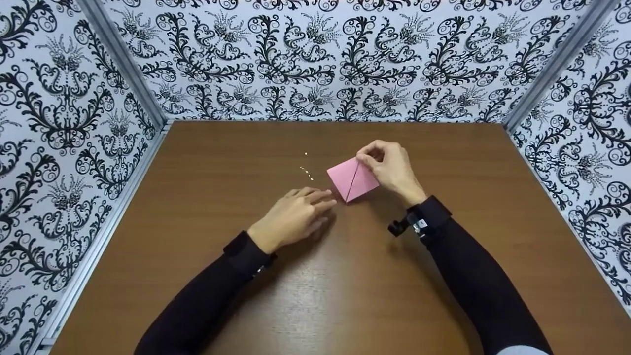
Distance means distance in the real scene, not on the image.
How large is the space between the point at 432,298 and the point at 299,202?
1.097 ft

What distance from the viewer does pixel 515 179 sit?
2.344 feet

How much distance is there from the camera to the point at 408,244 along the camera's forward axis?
592 millimetres

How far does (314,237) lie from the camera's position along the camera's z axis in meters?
0.608

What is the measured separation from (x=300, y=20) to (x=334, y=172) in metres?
0.386

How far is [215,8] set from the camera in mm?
625

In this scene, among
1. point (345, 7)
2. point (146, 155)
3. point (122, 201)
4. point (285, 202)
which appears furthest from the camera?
point (146, 155)

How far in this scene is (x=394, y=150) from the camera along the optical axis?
0.530 metres

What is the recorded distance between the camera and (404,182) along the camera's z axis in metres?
0.506

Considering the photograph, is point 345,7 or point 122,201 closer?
point 345,7

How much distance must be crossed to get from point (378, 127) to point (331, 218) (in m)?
0.407

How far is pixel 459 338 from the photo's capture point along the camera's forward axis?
1.558 ft

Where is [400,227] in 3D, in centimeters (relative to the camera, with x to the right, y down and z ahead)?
(17.4, 10.4, 51.8)

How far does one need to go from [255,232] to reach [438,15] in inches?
25.96

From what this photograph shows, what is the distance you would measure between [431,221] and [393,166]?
0.417 feet

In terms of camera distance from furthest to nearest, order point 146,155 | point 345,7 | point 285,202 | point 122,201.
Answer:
point 146,155 → point 122,201 → point 345,7 → point 285,202

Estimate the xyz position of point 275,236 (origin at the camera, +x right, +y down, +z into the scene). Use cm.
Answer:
(-7.1, 11.3, 47.4)

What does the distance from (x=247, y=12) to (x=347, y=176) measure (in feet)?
1.536

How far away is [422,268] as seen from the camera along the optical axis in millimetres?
562

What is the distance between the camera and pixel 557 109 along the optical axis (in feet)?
2.403

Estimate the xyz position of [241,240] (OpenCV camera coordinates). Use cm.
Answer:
(-13.3, 11.9, 47.3)

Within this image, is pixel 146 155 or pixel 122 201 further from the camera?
pixel 146 155
